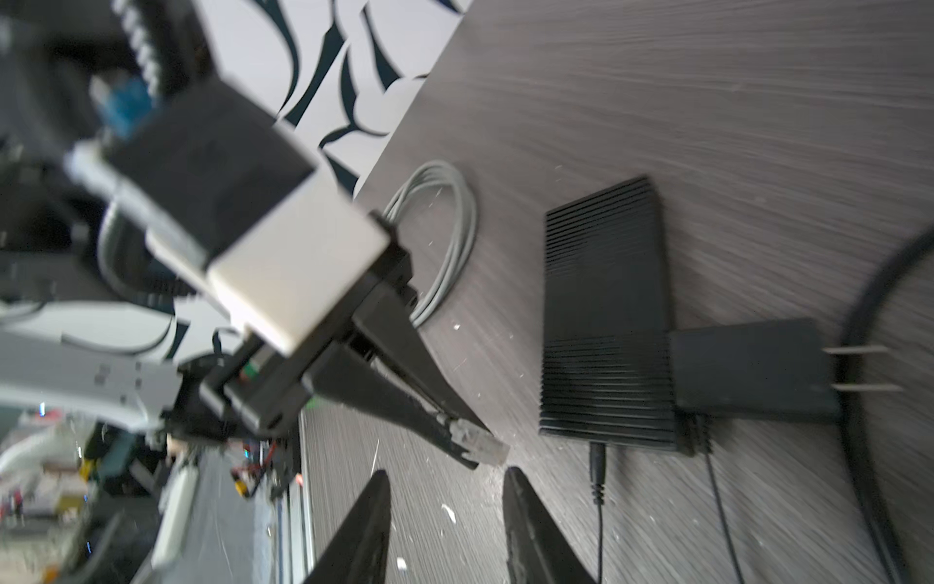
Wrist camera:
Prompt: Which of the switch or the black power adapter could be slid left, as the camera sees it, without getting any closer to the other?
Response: the switch

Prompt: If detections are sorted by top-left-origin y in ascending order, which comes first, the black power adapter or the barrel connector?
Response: the black power adapter

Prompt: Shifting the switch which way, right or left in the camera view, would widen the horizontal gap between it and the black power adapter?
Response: left

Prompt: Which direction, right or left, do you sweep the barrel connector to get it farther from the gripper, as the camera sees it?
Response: right

